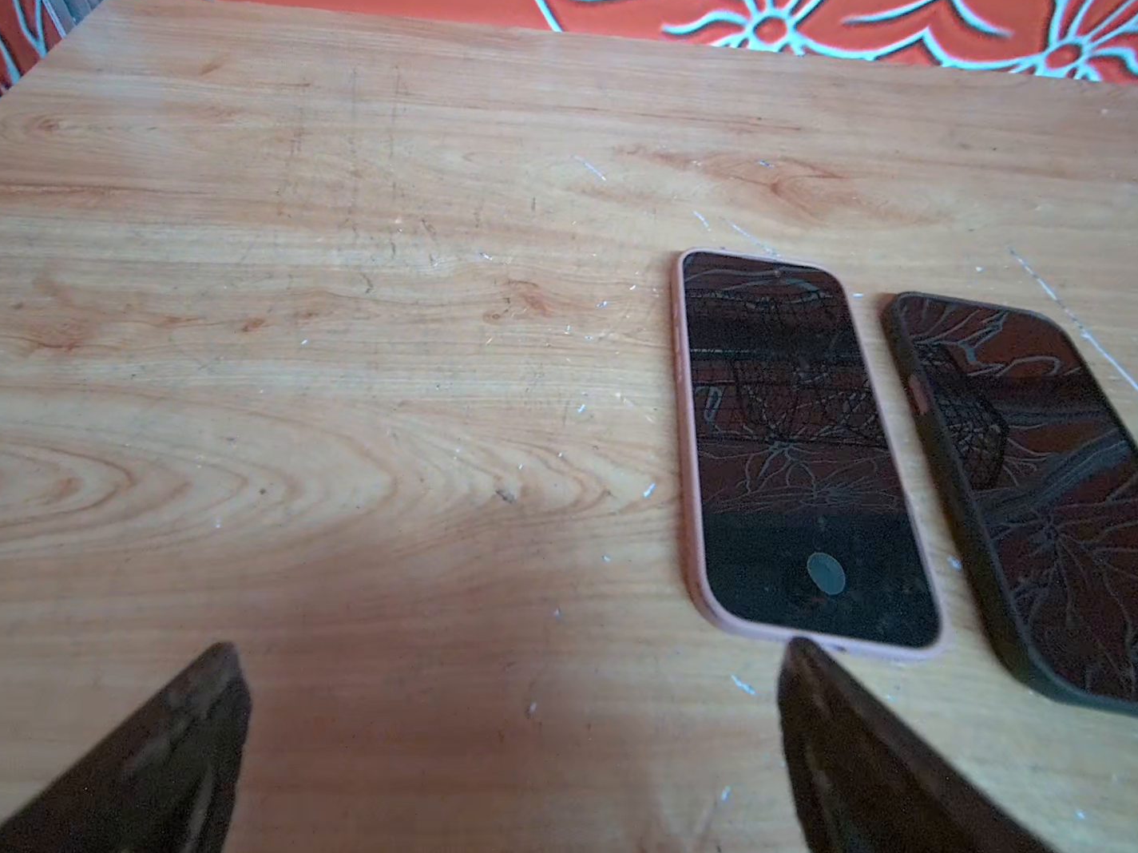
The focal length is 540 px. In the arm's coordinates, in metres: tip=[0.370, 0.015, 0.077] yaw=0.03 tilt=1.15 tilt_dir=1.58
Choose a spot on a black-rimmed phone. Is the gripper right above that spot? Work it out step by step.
Black-rimmed phone: at (1053, 498)
Where the gripper would land: (489, 727)
Gap right in the image ≈ 0.192 m
Gap up in the image ≈ 0.060 m
Image right, in the arm's axes = (cos(yaw), sin(yaw)) = (cos(0.03), sin(0.03)) = (1.000, 0.030)
Image up, in the arm's axes = (-sin(yaw), cos(yaw)) = (-0.030, 1.000)
Move = gap right × image right + gap up × image up = 0.192 × (1.000, 0.030) + 0.060 × (-0.030, 1.000) = (0.190, 0.066) m
New position = tip + move = (0.370, 0.015) + (0.190, 0.066) = (0.560, 0.081) m
Distance to move = √(0.190² + 0.066²) = 0.201 m
Lined up (within 0.02 m)? 0.201 ≥ 0.02, so no
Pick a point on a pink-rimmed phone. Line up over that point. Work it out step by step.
Pink-rimmed phone: at (804, 449)
Where the gripper would land: (489, 727)
Gap right in the image ≈ 0.109 m
Gap up in the image ≈ 0.076 m
Image right, in the arm's axes = (cos(yaw), sin(yaw)) = (cos(0.03), sin(0.03)) = (1.000, 0.030)
Image up, in the arm's axes = (-sin(yaw), cos(yaw)) = (-0.030, 1.000)
Move = gap right × image right + gap up × image up = 0.109 × (1.000, 0.030) + 0.076 × (-0.030, 1.000) = (0.107, 0.079) m
New position = tip + move = (0.370, 0.015) + (0.107, 0.079) = (0.477, 0.094) m
Distance to move = √(0.107² + 0.079²) = 0.133 m
Already lined up (within 0.02 m)? 0.133 ≥ 0.02, so no
